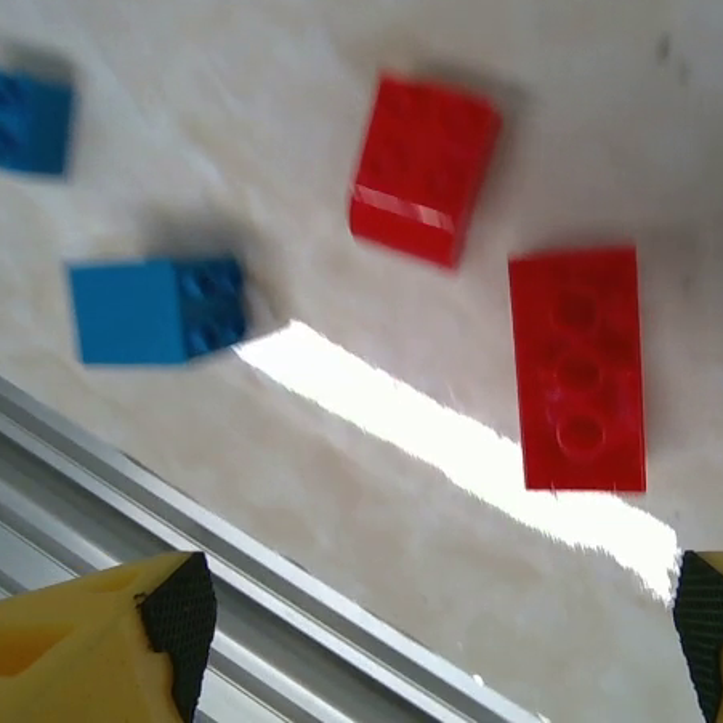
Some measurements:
### Is a rightward move in the image the correct choice for getting from the blue brick at (x=156, y=310) to the red lego at (x=573, y=297)? Format: JSON
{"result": "yes"}

### If this image were split down the middle into two tiles, which tile would lack the blue brick at (x=156, y=310), left or right? Format: JSON
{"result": "right"}

### If something struck the red lego at (x=573, y=297) on its left as seen in the photo, would the red lego at (x=573, y=297) move toward the middle or the edge of the frame? Format: JSON
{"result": "the edge"}

